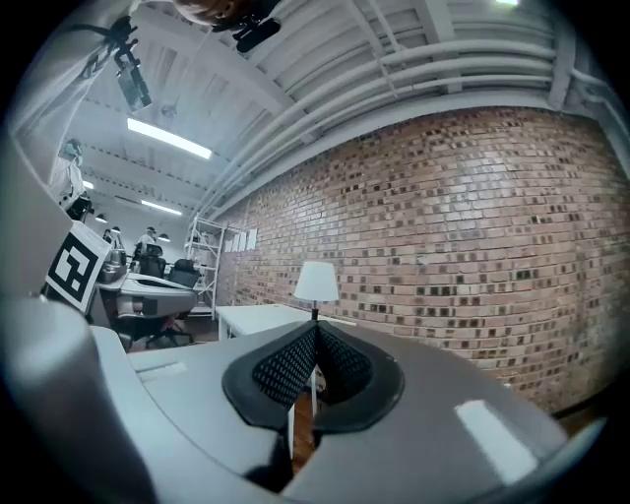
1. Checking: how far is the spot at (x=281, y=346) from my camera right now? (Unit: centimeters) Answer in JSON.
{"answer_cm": 7.0}
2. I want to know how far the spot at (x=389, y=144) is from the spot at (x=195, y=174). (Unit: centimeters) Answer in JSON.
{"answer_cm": 378.5}
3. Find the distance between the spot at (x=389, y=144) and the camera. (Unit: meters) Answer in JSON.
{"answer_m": 1.011}
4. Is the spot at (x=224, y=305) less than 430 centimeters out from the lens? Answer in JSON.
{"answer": true}
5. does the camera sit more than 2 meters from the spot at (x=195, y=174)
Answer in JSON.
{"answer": true}
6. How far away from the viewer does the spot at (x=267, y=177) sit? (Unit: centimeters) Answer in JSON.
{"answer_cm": 207.7}
